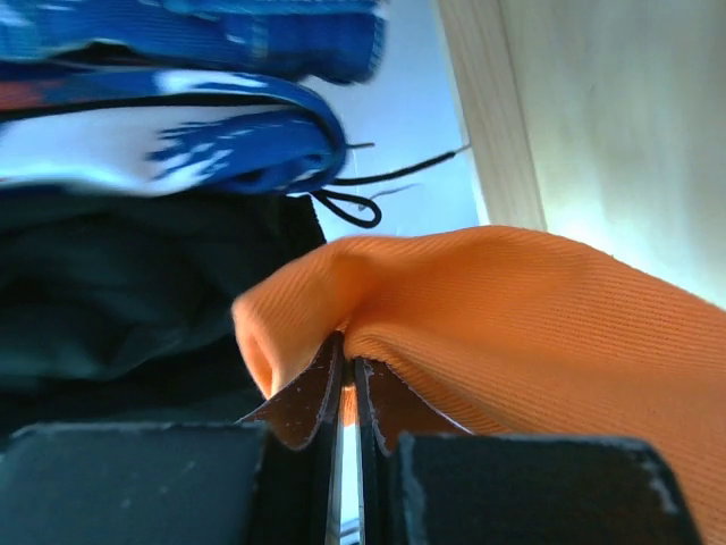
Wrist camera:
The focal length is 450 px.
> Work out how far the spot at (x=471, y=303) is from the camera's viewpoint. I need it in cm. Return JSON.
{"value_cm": 12.9}
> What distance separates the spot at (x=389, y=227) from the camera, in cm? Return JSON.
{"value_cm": 52.1}
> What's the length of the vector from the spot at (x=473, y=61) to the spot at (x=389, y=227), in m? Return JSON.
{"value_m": 0.219}
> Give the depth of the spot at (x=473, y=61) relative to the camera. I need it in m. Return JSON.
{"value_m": 0.337}
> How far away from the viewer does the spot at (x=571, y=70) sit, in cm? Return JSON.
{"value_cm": 27.2}
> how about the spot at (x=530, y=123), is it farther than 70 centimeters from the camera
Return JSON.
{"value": false}
